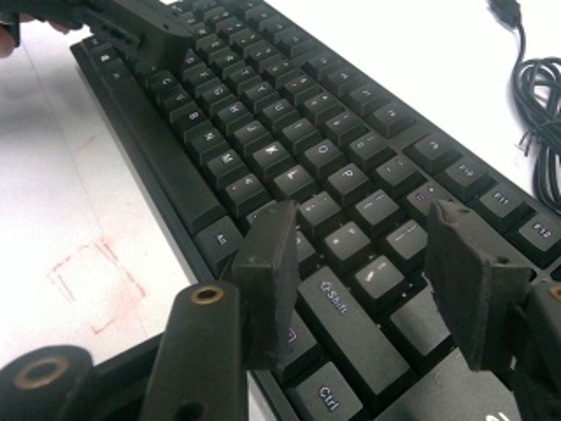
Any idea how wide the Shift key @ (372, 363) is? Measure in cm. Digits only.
1.7

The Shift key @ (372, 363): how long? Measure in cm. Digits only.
4.8

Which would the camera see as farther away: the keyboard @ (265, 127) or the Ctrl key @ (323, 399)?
keyboard

